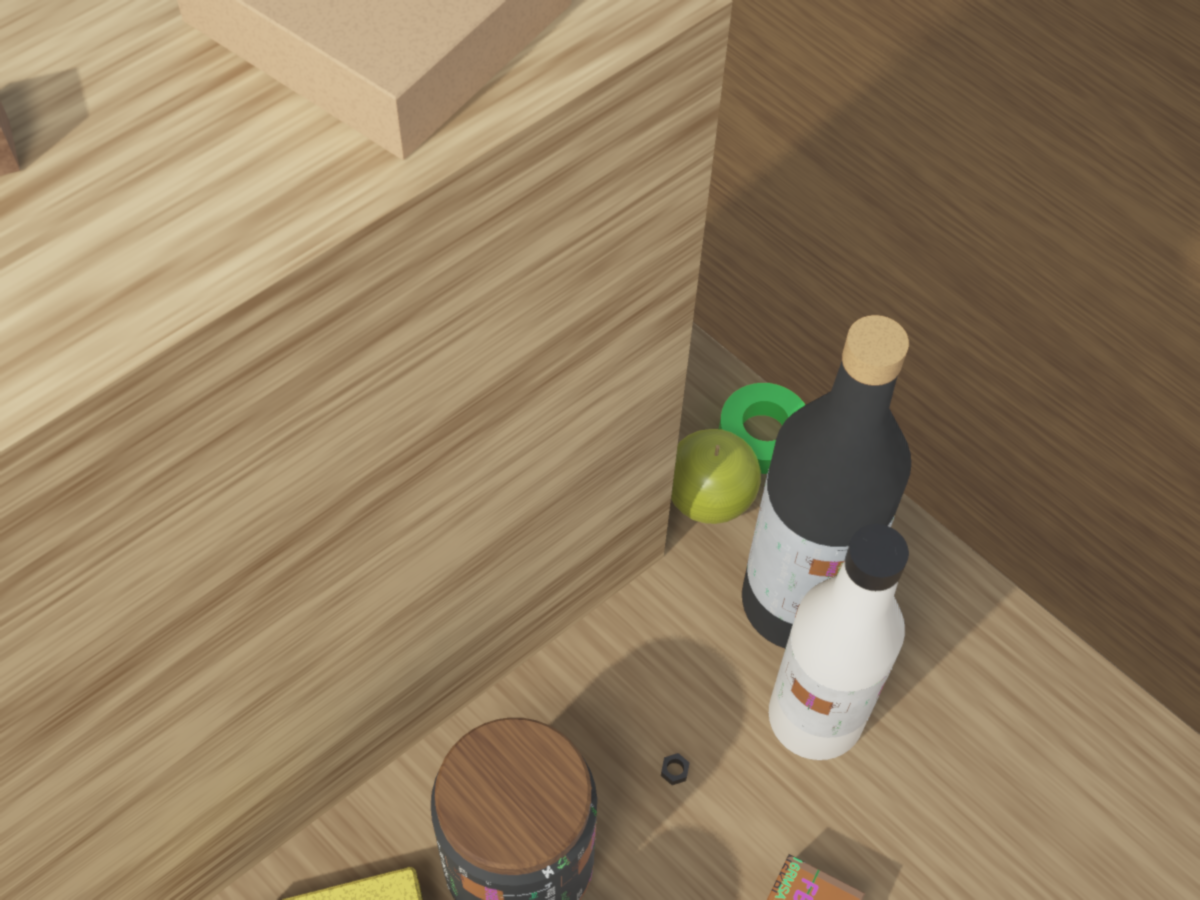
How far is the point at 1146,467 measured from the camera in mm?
2071

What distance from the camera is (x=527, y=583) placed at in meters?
0.935

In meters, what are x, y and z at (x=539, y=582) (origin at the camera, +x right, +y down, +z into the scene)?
(-0.035, 0.077, 0.947)

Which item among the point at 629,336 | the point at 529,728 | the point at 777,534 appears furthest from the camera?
the point at 777,534

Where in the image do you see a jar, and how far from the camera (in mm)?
[515, 814], 846 mm

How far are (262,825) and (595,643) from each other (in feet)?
0.782

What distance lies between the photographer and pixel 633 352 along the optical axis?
0.808 meters

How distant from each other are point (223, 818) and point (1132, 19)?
6.773 ft

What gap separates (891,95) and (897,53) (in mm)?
84

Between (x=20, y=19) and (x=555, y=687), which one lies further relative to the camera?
(x=555, y=687)

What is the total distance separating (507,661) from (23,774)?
1.201 ft

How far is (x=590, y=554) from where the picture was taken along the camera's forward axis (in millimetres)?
972

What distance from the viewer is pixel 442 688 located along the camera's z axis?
96.3 cm

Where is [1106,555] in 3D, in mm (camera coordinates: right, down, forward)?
(627, 131, 2007)

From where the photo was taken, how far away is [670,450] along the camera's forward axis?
3.080 feet

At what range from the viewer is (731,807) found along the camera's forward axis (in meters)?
0.986

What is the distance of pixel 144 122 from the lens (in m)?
0.601

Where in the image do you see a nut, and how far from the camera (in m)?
(676, 760), 0.994 m

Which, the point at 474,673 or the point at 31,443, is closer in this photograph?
the point at 31,443
